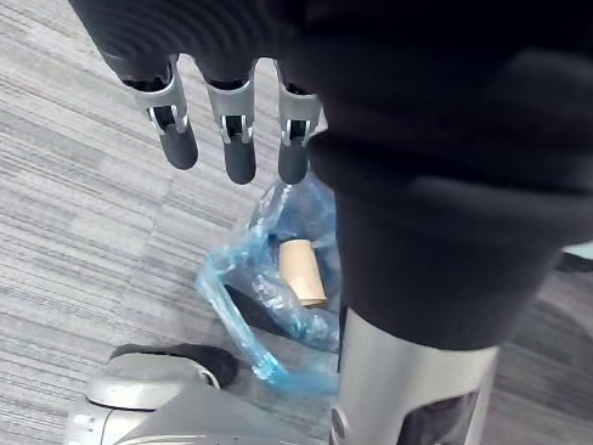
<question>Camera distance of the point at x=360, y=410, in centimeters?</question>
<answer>Around 9.5 cm.</answer>
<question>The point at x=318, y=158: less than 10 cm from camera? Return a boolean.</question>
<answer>True</answer>
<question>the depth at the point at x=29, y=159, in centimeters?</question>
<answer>Around 54.0 cm.</answer>
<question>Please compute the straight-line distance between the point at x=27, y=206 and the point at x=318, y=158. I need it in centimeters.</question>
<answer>Around 59.9 cm.</answer>
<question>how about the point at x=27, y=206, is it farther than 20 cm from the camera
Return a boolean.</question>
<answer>True</answer>
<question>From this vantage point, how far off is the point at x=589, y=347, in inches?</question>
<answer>Around 32.1 in.</answer>
